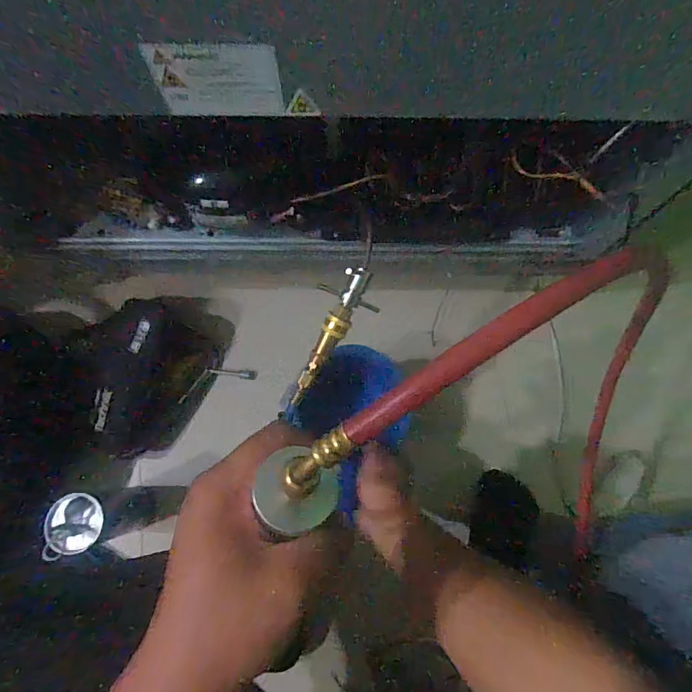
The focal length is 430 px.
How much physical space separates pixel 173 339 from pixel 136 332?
0.182 ft

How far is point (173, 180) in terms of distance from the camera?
1.749 feet

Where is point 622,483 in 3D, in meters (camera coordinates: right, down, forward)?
(0.414, 0.206, 0.639)

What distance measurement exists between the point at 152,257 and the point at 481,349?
22.55 inches

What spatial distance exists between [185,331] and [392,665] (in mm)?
519

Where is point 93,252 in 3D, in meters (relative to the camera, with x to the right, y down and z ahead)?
(-0.325, -0.120, 0.549)

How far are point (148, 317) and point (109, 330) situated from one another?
5.4cm

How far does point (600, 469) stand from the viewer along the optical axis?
65.7cm

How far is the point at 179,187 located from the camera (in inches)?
21.50

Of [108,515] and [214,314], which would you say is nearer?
[108,515]

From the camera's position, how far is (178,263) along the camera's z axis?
0.631 metres

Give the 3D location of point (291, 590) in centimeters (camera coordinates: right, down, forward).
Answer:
(-2.5, 11.2, 19.6)

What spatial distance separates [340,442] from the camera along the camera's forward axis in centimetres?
15.8

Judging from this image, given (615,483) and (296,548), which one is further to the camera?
(615,483)

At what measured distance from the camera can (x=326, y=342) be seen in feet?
1.394

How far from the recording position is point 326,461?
161 mm

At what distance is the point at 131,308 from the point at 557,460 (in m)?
0.667

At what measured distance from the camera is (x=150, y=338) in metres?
0.639

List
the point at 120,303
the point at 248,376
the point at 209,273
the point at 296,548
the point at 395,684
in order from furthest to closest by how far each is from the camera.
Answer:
the point at 248,376, the point at 209,273, the point at 120,303, the point at 395,684, the point at 296,548

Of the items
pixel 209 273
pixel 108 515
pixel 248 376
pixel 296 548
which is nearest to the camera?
pixel 296 548

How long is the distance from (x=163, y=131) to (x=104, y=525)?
0.476m

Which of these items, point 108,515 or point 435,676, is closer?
point 435,676

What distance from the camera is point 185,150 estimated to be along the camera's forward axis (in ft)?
1.737
